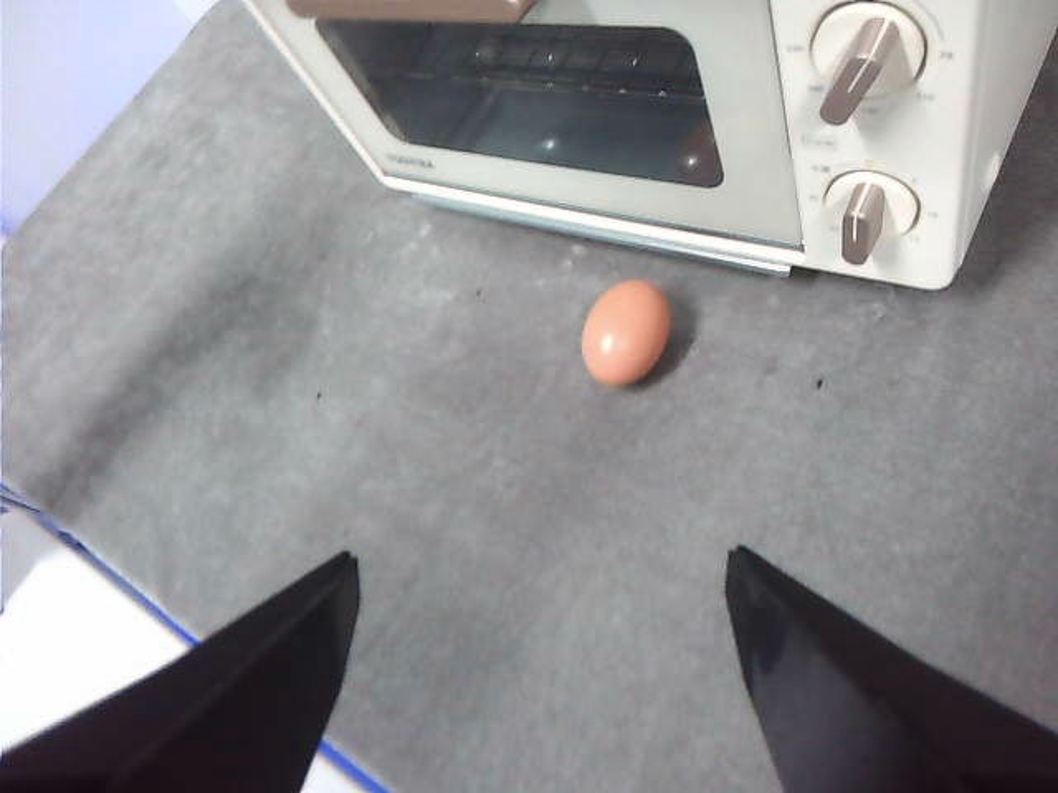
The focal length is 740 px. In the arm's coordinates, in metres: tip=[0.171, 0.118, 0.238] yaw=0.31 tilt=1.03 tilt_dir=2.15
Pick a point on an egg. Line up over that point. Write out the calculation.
Egg: at (630, 318)
Spot straight below the gripper: (768, 768)
Gap right in the picture ≈ -0.026 m
Gap up in the picture ≈ 0.200 m
Picture right, in the arm's axes = (cos(yaw), sin(yaw)) = (cos(0.31), sin(0.31)) = (0.952, 0.305)
Picture up, in the arm's axes = (-sin(yaw), cos(yaw)) = (-0.305, 0.952)
Move = gap right × picture right + gap up × picture up = -0.026 × (0.952, 0.305) + 0.200 × (-0.305, 0.952) = (-0.086, 0.182) m
New position = tip + move = (0.171, 0.118) + (-0.086, 0.182) = (0.085, 0.300) m
Length of the move = √((-0.086)² + 0.182²) = 0.201 m
Already lined up (within 0.02 m)? 0.201 ≥ 0.02, so no
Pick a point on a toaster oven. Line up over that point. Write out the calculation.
Toaster oven: at (772, 136)
Spot straight below the gripper: (768, 768)
Gap right in the picture ≈ 0.056 m
Gap up in the picture ≈ 0.211 m
Picture right, in the arm's axes = (cos(yaw), sin(yaw)) = (cos(0.31), sin(0.31)) = (0.952, 0.305)
Picture up, in the arm's axes = (-sin(yaw), cos(yaw)) = (-0.305, 0.952)
Move = gap right × picture right + gap up × picture up = 0.056 × (0.952, 0.305) + 0.211 × (-0.305, 0.952) = (-0.011, 0.218) m
New position = tip + move = (0.171, 0.118) + (-0.011, 0.218) = (0.160, 0.336) m
Length of the move = √((-0.011)² + 0.218²) = 0.218 m
Already lined up (within 0.02 m)? 0.218 ≥ 0.02, so no
